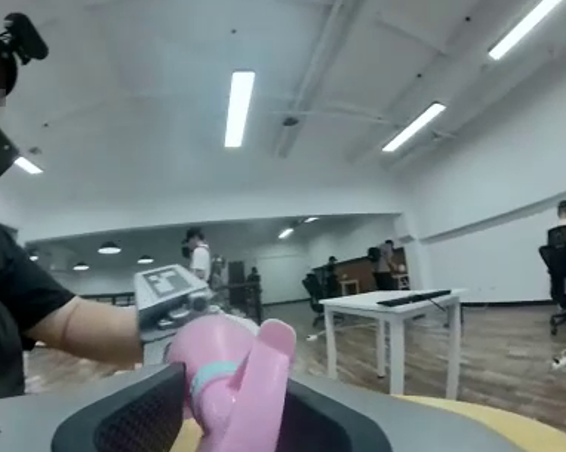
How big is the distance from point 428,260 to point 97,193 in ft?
24.63

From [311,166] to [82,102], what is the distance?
452.2cm

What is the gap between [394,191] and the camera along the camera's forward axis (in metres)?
5.56

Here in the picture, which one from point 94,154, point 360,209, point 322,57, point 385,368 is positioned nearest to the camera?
point 385,368

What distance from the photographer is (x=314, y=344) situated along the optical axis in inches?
128.94

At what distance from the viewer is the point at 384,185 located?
5518 mm

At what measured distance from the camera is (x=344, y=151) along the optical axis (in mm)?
5258

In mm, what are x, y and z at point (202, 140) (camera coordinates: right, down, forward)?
(-1494, -1713, 4065)

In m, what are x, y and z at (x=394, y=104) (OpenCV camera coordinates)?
(2.082, -2.178, 3.864)

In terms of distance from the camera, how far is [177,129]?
364.1cm

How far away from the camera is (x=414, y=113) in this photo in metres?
3.98

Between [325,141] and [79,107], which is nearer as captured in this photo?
[79,107]

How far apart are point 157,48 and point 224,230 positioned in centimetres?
477.6

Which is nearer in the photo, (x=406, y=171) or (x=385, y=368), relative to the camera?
(x=385, y=368)

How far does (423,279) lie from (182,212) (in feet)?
18.14

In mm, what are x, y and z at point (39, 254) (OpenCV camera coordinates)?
(-7637, 684, 4432)

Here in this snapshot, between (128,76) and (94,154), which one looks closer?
(128,76)

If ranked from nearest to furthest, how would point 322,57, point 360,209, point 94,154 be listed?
1. point 322,57
2. point 94,154
3. point 360,209

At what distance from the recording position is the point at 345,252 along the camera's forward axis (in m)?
6.91

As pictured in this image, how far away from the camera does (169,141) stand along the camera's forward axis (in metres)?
3.85

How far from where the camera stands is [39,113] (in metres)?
2.09

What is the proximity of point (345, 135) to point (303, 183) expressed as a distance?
4.404 feet

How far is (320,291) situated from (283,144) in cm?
312.3
